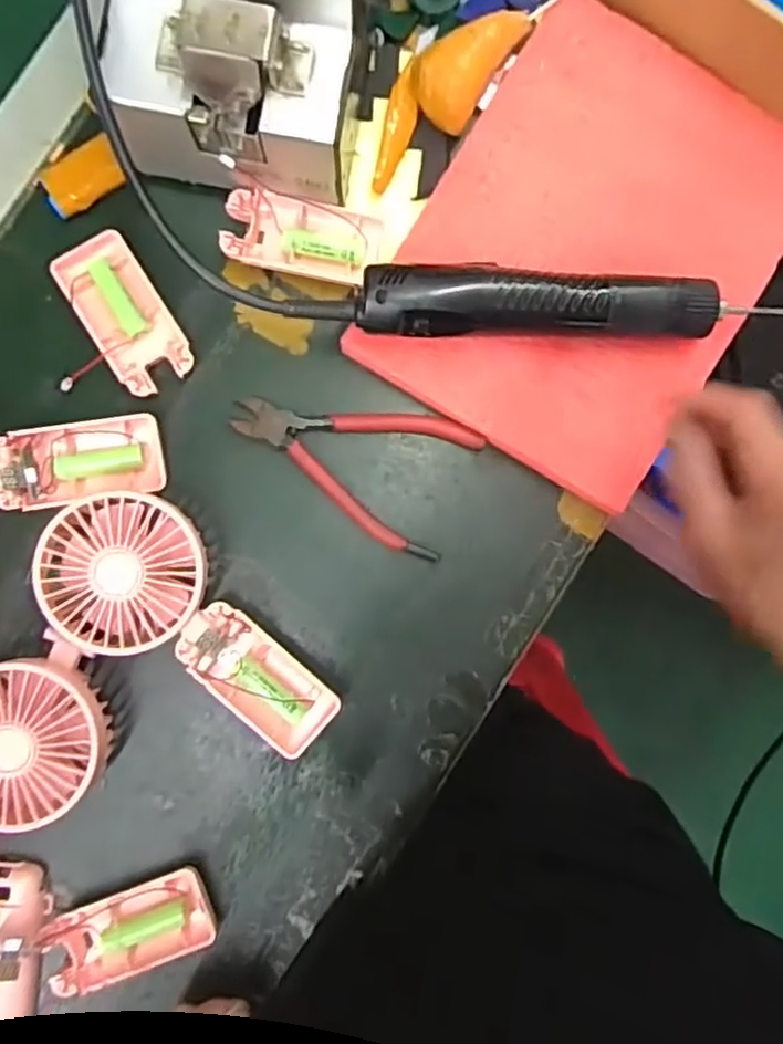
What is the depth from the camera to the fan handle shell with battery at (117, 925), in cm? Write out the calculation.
Edge pixels: (47, 981), (215, 917)
True size parallel to the image plane: about 10.6 cm
Apparent size = sqrt((215 - 47)^2 + (981 - 917)^2) = 180 px
Focal length: about 720 px
Distance = focal length * true size / apparent size = 720 * 10.6 / 180 = 42.4 cm
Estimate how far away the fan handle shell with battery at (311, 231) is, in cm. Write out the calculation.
Edge pixels: (225, 209), (384, 247)
True size parallel to the image plane: about 9.8 cm
Apparent size = sqrt((384 - 225)^2 + (247 - 209)^2) = 163 px
Distance = focal length * true size / apparent size = 720 * 9.8 / 163 = 43.3 cm
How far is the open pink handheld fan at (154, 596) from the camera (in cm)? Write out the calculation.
Edge pixels: (55, 515), (299, 757)
True size parallel to the image plane: about 19.8 cm
Apparent size = sqrt((299 - 55)^2 + (757 - 515)^2) = 344 px
Distance = focal length * true size / apparent size = 720 * 19.8 / 344 = 41.4 cm
